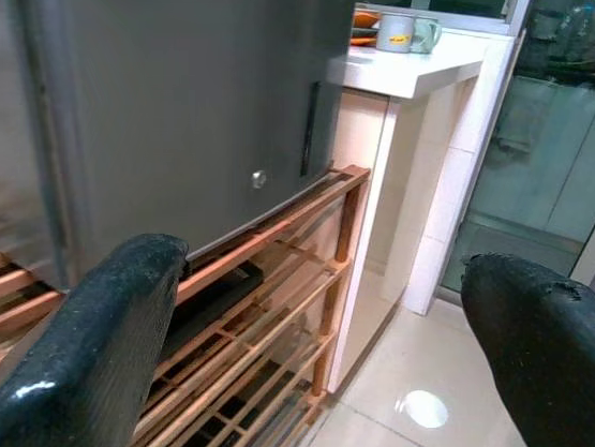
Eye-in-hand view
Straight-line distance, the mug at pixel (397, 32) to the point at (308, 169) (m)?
Straight line: 0.555 m.
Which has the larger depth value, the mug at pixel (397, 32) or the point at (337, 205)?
The farther one is the mug at pixel (397, 32).
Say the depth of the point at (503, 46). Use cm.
The camera is 100.2 cm from the point at (503, 46).
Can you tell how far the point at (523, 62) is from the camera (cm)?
115.9 cm from the camera.
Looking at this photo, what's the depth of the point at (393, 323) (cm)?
It's 127.6 cm away.
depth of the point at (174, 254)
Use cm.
Its depth is about 8.7 cm.
